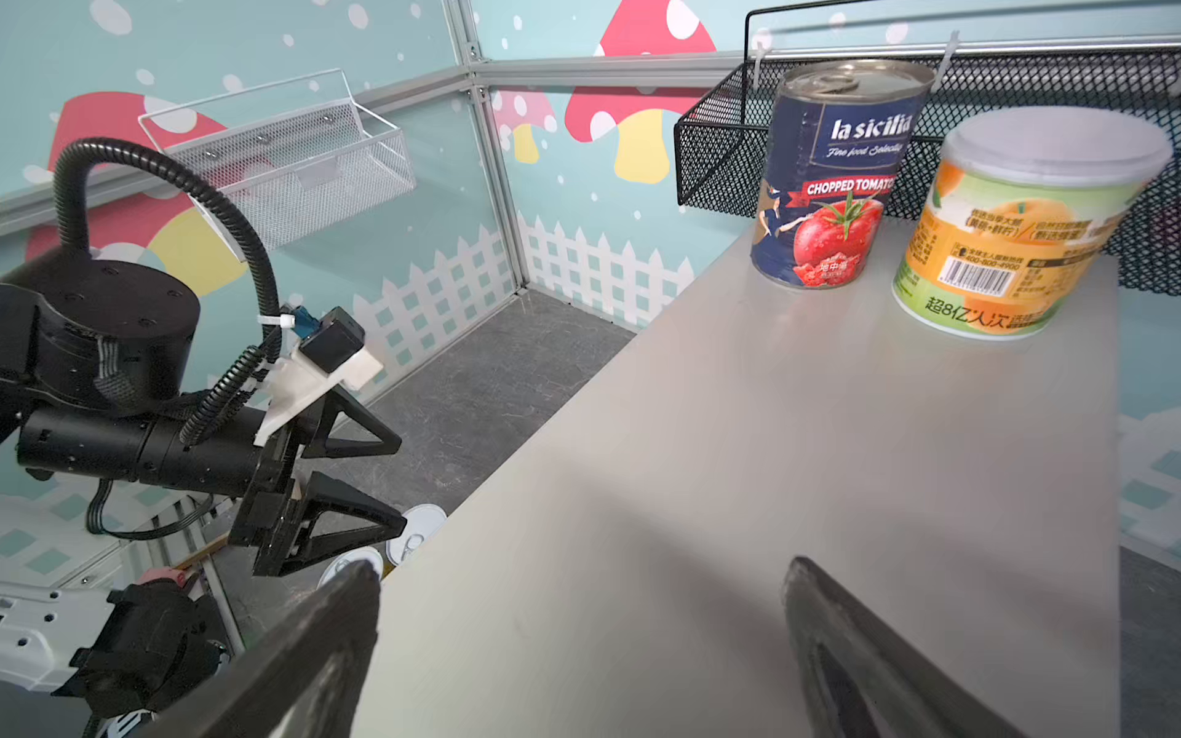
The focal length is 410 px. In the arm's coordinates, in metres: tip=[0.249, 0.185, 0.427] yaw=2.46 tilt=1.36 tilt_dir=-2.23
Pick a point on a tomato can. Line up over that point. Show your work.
Tomato can: pixel (846, 106)
Going straight down, the gripper lands at: (598, 685)
Offset right in the picture ≈ 0.142 m
Offset up in the picture ≈ 0.191 m
Picture right, in the arm's axes = (cos(yaw), sin(yaw)) = (cos(2.46), sin(2.46)) = (-0.777, 0.630)
Picture up, in the arm's axes = (-sin(yaw), cos(yaw)) = (-0.630, -0.777)
Move = offset right · picture right + offset up · picture up = 0.142 · (-0.777, 0.630) + 0.191 · (-0.630, -0.777) = (-0.231, -0.059) m
New position = tip + move = (0.249, 0.185) + (-0.231, -0.059) = (0.018, 0.126) m
Length of the move = √((-0.231)² + (-0.059)²) = 0.238 m
Lined up to begin with (within 0.02 m)? 0.238 ≥ 0.02, so no
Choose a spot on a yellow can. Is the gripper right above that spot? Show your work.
Yellow can: pixel (1043, 175)
Going straight down, the gripper lands at: (598, 685)
Offset right in the picture ≈ 0.203 m
Offset up in the picture ≈ 0.137 m
Picture right, in the arm's axes = (cos(yaw), sin(yaw)) = (cos(2.46), sin(2.46)) = (-0.777, 0.630)
Picture up, in the arm's axes = (-sin(yaw), cos(yaw)) = (-0.630, -0.777)
Move = offset right · picture right + offset up · picture up = 0.203 · (-0.777, 0.630) + 0.137 · (-0.630, -0.777) = (-0.244, 0.021) m
New position = tip + move = (0.249, 0.185) + (-0.244, 0.021) = (0.005, 0.206) m
Length of the move = √((-0.244)² + 0.021²) = 0.245 m
Lined up (within 0.02 m)? 0.245 ≥ 0.02, so no
